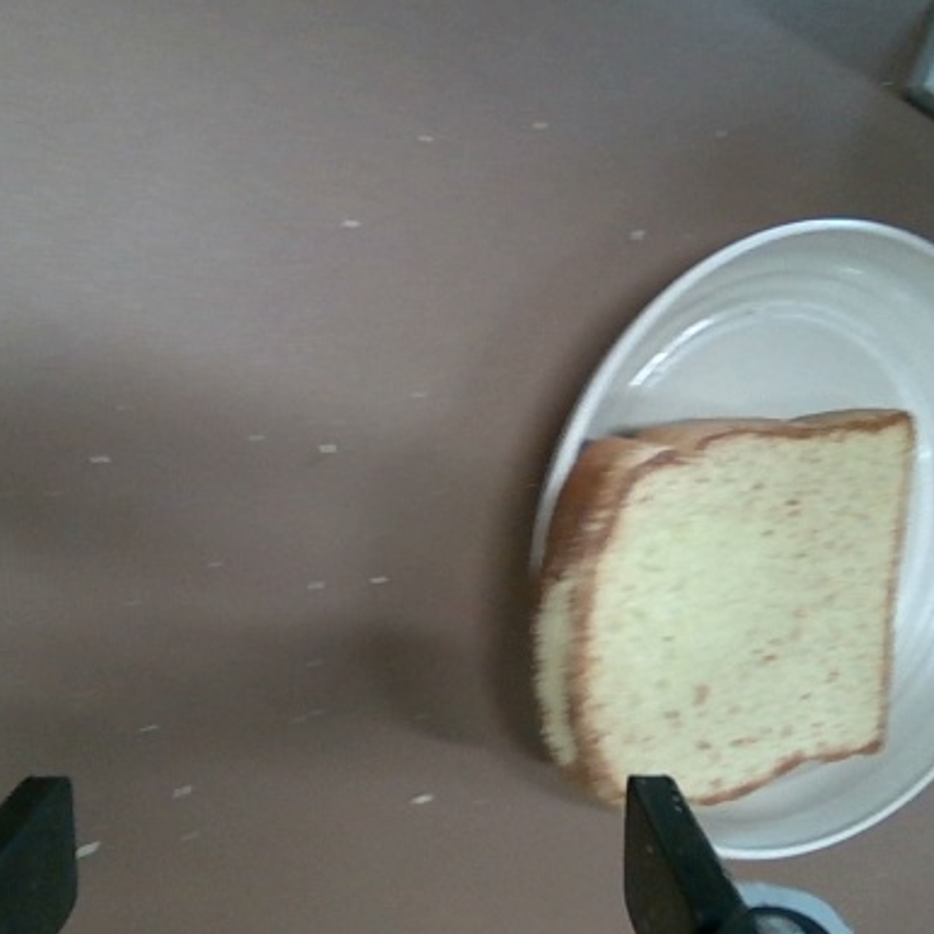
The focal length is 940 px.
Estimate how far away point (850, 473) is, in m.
0.273
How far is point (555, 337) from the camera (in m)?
0.277
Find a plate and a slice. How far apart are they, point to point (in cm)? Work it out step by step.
Plate: pixel (821, 313), depth ~ 29.9 cm
Slice: pixel (712, 632), depth ~ 25.5 cm
Offset across the image ~ 10.5 cm
Depth offset = 29.9 - 25.5 = 4.4 cm
Straight-line distance = sqrt(offset across the image**2 + depth offset**2) = sqrt(10.5**2 + 4.4**2) = 11.4 cm
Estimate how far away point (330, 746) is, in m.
0.268
